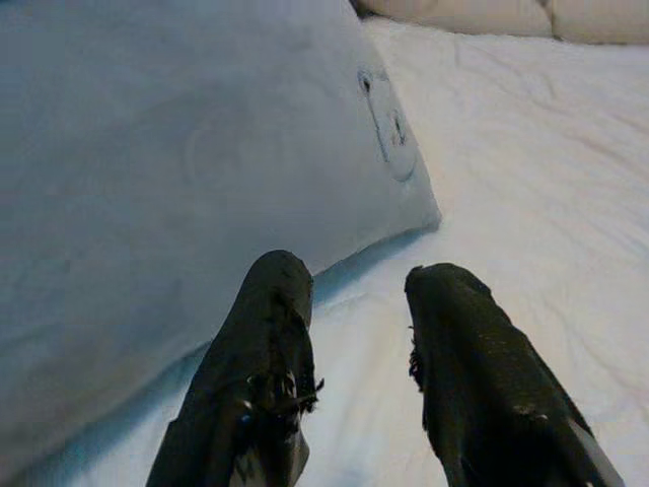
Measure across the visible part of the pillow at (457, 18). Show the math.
Real size ≈ 34.1 cm
Edges: (395, 18), (549, 18)
Size in the image = 549 - 395 = 154 px
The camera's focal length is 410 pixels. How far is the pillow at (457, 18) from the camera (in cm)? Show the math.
Depth = focal length · real size / size in the image = 410 · 34.1 / 154 = 90.8 cm
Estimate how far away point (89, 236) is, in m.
0.181
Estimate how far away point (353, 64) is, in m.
0.280
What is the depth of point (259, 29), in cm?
22.5
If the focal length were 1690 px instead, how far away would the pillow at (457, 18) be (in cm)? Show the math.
Depth = focal length · real size / size in the image = 1690 · 34.1 / 154 = 374.2 cm
